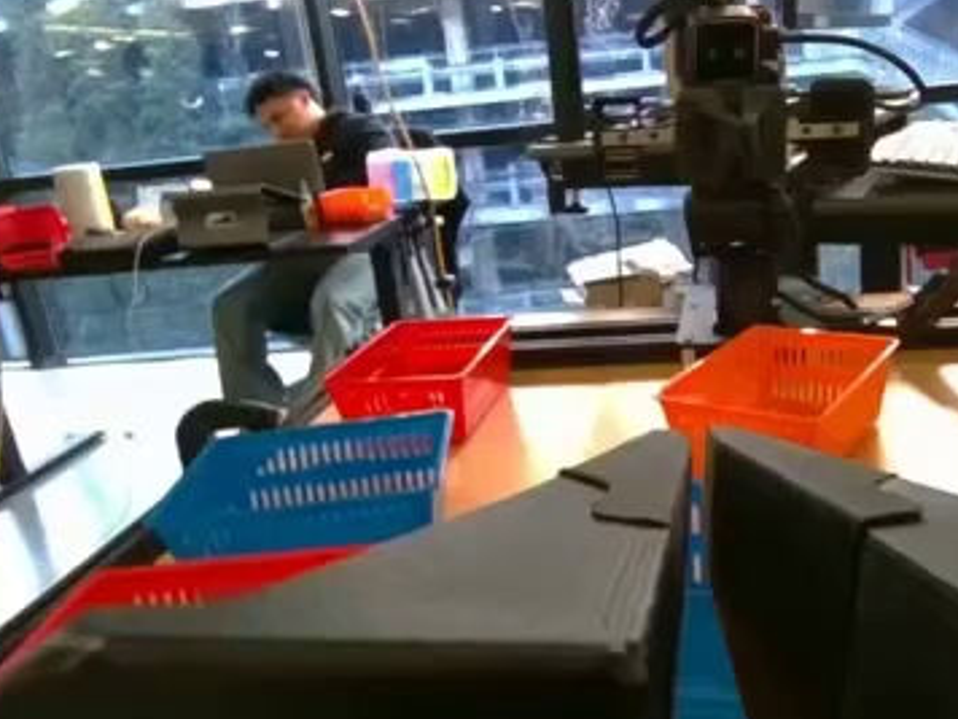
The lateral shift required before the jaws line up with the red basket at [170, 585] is 8.6 inches to the left.
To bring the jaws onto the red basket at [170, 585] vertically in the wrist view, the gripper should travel 7.8 inches down.
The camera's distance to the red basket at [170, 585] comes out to 16.0 inches.
